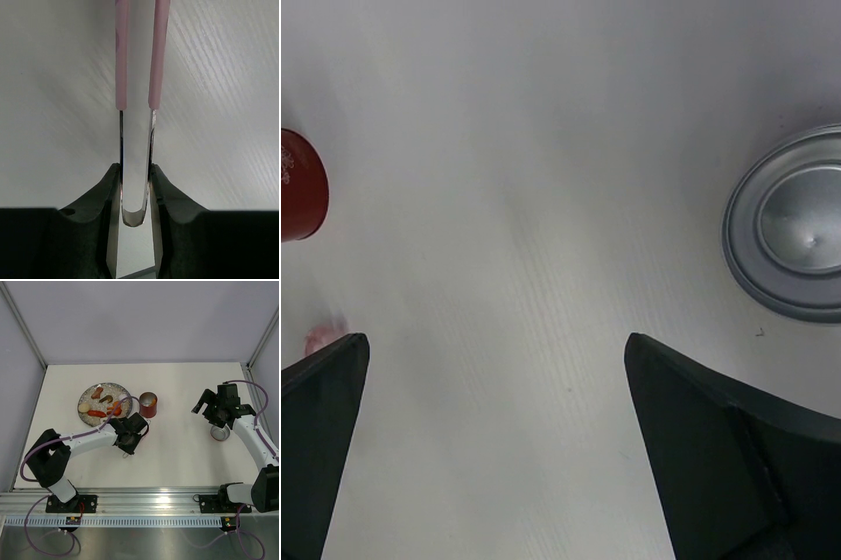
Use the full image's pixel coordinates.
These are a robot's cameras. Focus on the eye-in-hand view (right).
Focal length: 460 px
gripper has to go right for the lid at (810, 223)? Answer yes or no. -> yes
How far must the end effector move forward until its tips are level with the lid at (810, 223)? Give it in centimeters. -> approx. 8.2 cm
